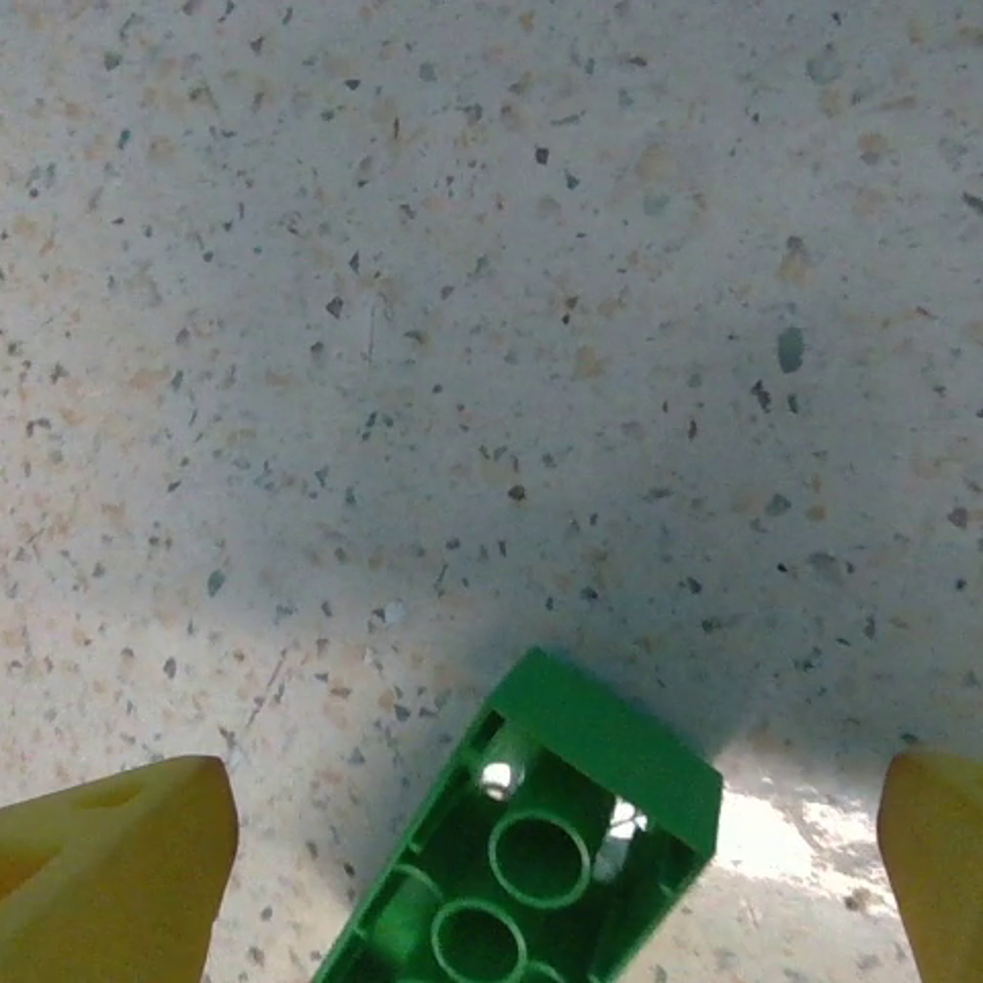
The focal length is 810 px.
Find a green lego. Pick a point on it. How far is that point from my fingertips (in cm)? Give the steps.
Where the fingertips would meet: at (555, 797), depth ≈ 9.3 cm
Green lego: at (566, 828), depth ≈ 9.7 cm
Ahead = object depth - fingertip depth = 9.7 - 9.3 = 0.4 cm
Right of the fingertips ≈ 0.1 cm
Down from the fingertips ≈ 0.5 cm
Straight-line distance = sqrt(ahead^2 + right^2 + down^2) = sqrt(0.4^2 + 0.1^2 + 0.5^2) = 0.6 cm
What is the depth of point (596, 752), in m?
0.10
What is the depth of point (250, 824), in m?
0.14
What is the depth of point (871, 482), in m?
0.10
